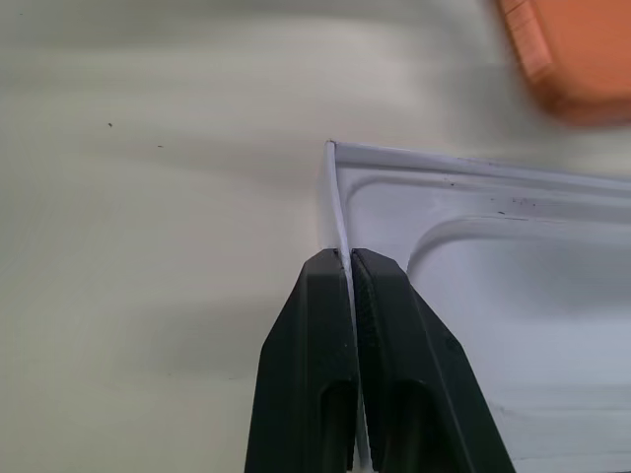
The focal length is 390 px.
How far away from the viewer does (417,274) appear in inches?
4.20

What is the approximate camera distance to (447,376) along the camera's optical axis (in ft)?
0.199

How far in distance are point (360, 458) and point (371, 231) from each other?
5.9cm

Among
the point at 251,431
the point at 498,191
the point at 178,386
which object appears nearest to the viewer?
the point at 251,431

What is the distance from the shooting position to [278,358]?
0.064 metres

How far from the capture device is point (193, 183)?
0.123m

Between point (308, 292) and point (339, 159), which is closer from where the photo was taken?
point (308, 292)

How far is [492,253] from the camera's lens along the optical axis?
0.118 meters

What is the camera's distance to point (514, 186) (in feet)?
0.410

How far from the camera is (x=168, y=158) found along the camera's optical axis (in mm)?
127

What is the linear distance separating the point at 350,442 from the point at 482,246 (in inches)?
3.08

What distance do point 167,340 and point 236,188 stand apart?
50 millimetres

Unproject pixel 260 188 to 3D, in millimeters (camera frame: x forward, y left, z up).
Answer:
(123, 16, 15)

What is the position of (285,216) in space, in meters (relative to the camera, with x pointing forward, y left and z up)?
(0.117, 0.007, 0.006)

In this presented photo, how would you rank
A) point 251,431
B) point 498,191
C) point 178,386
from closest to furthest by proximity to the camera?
point 251,431, point 178,386, point 498,191

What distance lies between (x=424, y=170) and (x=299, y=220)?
0.135ft

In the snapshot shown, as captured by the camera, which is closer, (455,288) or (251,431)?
(251,431)

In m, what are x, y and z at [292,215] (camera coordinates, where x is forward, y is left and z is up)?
(0.117, 0.005, 0.006)

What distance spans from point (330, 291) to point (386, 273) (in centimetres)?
1.2

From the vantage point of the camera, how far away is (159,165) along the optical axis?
12.5cm

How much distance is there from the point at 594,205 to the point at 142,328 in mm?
145

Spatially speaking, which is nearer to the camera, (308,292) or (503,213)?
(308,292)

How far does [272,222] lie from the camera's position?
4.58 inches
